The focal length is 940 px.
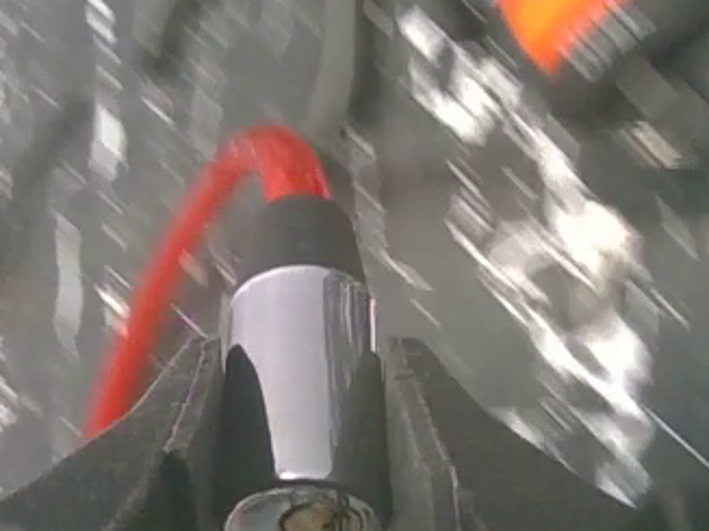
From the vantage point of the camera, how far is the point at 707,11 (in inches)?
8.24

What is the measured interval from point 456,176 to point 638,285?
6.4 centimetres

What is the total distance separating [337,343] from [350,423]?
1.3cm

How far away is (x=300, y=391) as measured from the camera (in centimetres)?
13.5

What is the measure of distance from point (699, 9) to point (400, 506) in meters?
0.145

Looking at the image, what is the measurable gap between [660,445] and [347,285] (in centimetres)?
11.7

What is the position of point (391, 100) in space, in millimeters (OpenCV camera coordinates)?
(11, -51, 291)

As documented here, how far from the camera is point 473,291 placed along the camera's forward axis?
10.54 inches

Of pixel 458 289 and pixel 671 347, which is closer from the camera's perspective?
pixel 671 347

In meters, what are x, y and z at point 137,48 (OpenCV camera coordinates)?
(-0.091, -0.091, 0.389)

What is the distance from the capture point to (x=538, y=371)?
0.252 m

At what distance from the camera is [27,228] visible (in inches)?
17.79

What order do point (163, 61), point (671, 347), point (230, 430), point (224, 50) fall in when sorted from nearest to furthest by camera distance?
point (230, 430) → point (671, 347) → point (224, 50) → point (163, 61)

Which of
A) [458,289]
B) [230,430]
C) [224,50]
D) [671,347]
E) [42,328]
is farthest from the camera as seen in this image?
[42,328]

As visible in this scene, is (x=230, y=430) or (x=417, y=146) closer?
(x=230, y=430)

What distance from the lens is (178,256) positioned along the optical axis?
363 mm

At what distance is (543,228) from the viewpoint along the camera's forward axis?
25.3cm

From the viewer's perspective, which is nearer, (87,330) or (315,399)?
(315,399)

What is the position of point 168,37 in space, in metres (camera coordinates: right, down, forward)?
(-0.074, -0.090, 0.368)

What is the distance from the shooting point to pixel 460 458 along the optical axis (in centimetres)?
9.3

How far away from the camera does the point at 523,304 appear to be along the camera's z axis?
0.256 metres

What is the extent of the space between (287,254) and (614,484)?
5.04 inches

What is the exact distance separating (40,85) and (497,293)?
28.3cm
